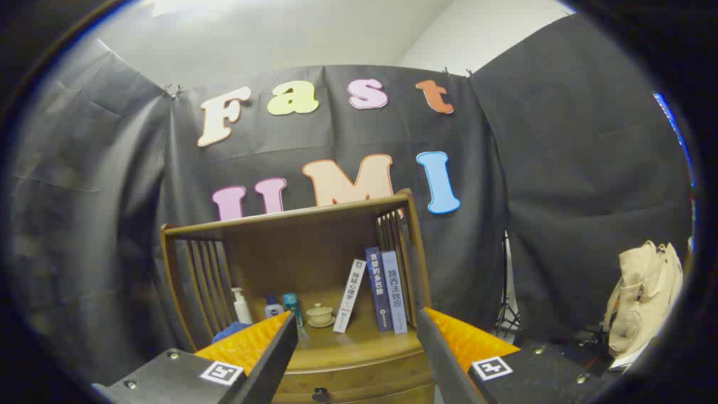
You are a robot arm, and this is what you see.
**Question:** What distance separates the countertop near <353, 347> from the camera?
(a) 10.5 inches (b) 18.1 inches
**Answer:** b

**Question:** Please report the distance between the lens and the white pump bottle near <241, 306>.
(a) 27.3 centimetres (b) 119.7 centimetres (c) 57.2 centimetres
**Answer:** c

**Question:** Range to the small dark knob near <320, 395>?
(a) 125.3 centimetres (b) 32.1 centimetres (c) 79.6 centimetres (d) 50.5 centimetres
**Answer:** b

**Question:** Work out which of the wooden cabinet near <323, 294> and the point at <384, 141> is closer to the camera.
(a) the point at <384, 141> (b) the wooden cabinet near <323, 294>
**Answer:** b

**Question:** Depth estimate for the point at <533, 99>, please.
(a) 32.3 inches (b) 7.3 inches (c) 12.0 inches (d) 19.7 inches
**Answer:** a

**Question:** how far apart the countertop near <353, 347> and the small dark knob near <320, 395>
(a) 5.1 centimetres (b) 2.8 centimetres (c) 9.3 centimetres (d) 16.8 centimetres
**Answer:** d

